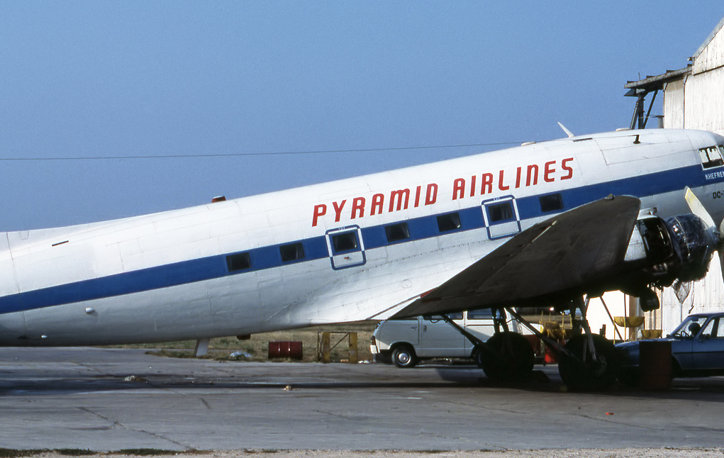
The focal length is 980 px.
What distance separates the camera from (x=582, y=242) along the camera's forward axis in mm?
18628

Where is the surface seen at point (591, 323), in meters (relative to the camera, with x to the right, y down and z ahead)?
(10.41, 4.33, 45.52)

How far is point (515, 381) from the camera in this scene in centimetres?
2227

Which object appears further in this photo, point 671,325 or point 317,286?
point 671,325

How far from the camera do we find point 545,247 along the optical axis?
18631mm

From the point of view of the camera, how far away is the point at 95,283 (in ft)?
61.5

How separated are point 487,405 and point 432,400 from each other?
1150 millimetres

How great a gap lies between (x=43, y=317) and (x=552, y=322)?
95.5 ft

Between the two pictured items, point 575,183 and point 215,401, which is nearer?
point 215,401

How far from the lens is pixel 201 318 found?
19.3 m

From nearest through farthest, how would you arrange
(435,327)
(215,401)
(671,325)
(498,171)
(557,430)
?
(557,430)
(215,401)
(498,171)
(435,327)
(671,325)

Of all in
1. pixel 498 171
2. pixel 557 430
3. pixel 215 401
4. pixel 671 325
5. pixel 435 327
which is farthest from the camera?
pixel 671 325

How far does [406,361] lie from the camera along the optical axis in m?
31.3

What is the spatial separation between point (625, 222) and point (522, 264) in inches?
85.3

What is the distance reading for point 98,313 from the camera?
1874 cm

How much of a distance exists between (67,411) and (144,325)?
3874mm

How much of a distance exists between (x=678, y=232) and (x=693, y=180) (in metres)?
2.67

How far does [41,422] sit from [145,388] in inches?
268

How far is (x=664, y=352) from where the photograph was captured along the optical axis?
70.8 feet

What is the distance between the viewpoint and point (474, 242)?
807 inches

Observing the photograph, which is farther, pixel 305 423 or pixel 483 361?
pixel 483 361

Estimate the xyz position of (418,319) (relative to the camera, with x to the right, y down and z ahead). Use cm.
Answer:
(177, 289, 3142)

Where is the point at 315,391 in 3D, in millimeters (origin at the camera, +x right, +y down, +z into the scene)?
(-976, 3390, 20398)
